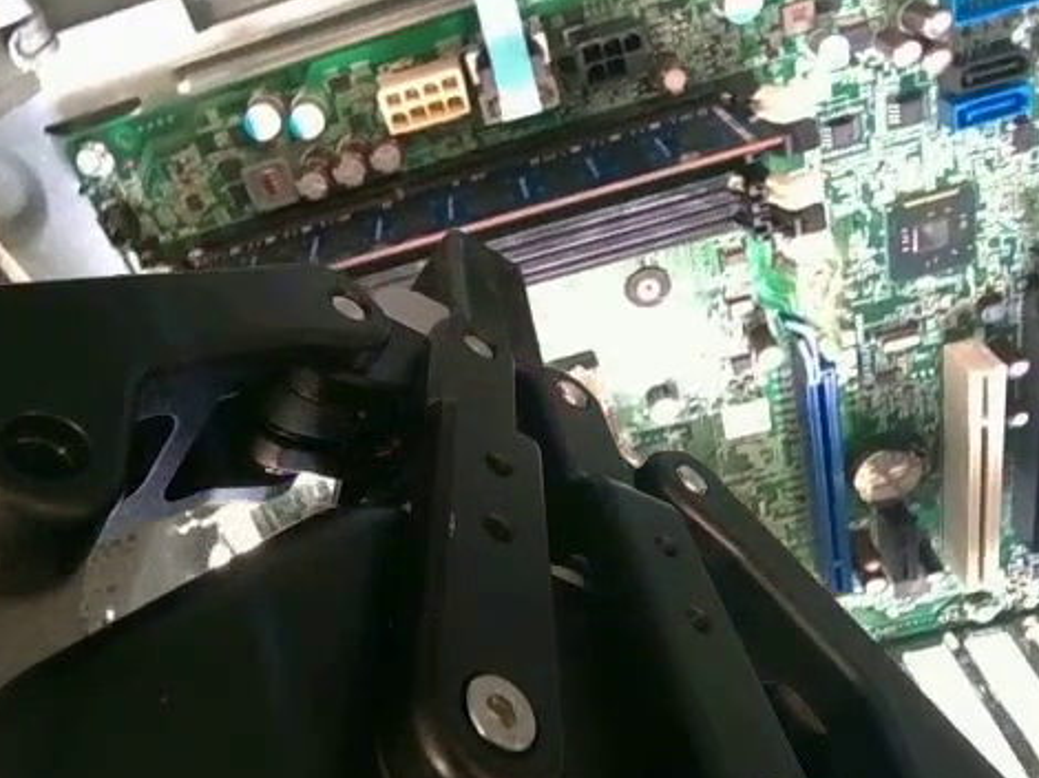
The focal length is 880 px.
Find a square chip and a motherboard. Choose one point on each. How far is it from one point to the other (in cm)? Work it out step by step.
Square chip: at (936, 222), depth ≈ 21.6 cm
Motherboard: at (803, 204), depth ≈ 19.4 cm
Difference in the image plane ≈ 4.3 cm
Depth difference = 21.6 - 19.4 = 2.2 cm
Total distance = sqrt(difference in the image plane^2 + depth difference^2) = sqrt(4.3^2 + 2.2^2) = 4.8 cm
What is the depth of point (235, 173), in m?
0.20
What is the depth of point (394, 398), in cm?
11.0
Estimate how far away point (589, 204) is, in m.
0.21
